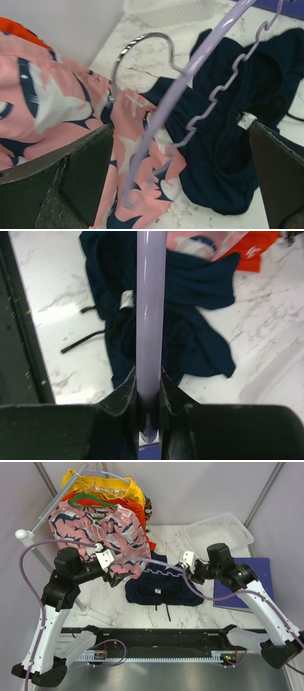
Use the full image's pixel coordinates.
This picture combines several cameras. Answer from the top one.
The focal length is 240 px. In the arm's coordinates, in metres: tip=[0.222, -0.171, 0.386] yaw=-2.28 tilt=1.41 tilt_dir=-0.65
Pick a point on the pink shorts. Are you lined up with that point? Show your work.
Pink shorts: pixel (44, 104)
Going straight down, the gripper lands at: (251, 199)
Offset right in the picture ≈ -0.195 m
Offset up in the picture ≈ 0.080 m
Picture right, in the arm's axes = (cos(yaw), sin(yaw)) = (cos(-2.28), sin(-2.28)) = (-0.651, -0.759)
Picture up, in the arm's axes = (-sin(yaw), cos(yaw)) = (0.759, -0.651)
Move = offset right · picture right + offset up · picture up = -0.195 · (-0.651, -0.759) + 0.080 · (0.759, -0.651) = (0.188, 0.096) m
Goal = tip + move = (0.222, -0.171) + (0.188, 0.096) = (0.410, -0.075) m
Distance to move = √(0.188² + 0.096²) = 0.211 m
Lined up (within 0.02 m)? 0.211 ≥ 0.02, so no
